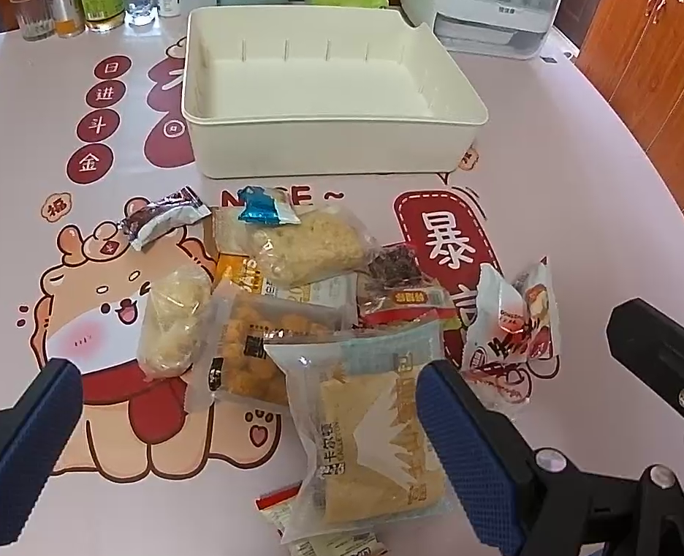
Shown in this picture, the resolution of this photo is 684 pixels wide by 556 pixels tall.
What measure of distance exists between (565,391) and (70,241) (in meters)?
0.491

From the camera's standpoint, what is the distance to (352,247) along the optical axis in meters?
0.365

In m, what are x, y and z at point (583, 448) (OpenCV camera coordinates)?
(0.232, 0.158, 0.354)

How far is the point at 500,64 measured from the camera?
67.0cm

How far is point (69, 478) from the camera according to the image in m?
0.266

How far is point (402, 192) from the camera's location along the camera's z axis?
469mm

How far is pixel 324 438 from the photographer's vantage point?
26.7 centimetres

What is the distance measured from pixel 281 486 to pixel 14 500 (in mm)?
264

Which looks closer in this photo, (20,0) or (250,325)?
(250,325)

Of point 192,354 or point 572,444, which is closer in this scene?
point 192,354

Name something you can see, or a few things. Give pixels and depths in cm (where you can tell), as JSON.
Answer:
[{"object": "glass", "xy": [33, 14]}, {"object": "empty white bin", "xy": [332, 98], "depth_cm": 53.5}]

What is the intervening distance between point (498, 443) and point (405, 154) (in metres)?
0.403

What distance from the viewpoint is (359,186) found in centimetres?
46.3

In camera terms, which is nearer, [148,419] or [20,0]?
[148,419]

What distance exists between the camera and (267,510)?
11.08 inches

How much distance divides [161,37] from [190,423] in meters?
0.561

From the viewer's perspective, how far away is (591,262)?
471 mm

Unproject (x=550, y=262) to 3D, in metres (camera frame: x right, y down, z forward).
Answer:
(0.231, -0.013, 0.457)
